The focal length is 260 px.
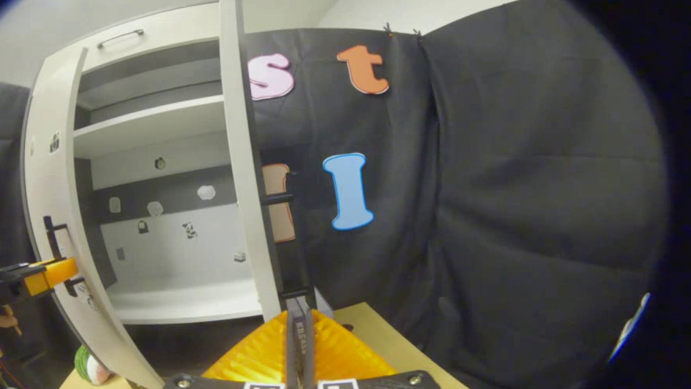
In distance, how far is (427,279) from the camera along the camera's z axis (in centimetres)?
80.6

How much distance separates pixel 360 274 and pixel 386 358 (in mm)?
308

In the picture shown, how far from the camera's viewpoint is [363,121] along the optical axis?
29.45 inches

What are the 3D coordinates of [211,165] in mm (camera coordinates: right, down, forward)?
(-325, -87, 554)

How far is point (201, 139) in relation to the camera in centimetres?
54.0

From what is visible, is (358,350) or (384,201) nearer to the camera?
(358,350)

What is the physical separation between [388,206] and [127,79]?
0.797 m

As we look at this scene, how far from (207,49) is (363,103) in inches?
19.71

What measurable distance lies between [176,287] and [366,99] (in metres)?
0.842

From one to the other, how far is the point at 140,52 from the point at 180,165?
34.0 centimetres

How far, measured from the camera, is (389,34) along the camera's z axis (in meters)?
0.782

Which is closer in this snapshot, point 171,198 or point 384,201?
point 171,198

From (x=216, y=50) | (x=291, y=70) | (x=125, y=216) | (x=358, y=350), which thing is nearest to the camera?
(x=358, y=350)

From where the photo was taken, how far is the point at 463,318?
701mm

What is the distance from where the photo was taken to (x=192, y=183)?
0.542 m

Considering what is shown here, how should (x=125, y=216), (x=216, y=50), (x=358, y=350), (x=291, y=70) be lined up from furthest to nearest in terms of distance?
(x=291, y=70) > (x=125, y=216) > (x=216, y=50) > (x=358, y=350)

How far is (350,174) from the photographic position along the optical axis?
73.5 centimetres

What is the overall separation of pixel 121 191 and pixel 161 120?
0.327 meters

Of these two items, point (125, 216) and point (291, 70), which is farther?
point (291, 70)

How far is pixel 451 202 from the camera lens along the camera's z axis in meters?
0.736

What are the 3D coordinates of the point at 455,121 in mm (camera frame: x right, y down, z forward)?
(348, -253, 707)

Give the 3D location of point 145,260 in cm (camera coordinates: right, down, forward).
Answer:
(-53.1, 20.0, 50.3)

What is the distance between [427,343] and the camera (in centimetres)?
80.5
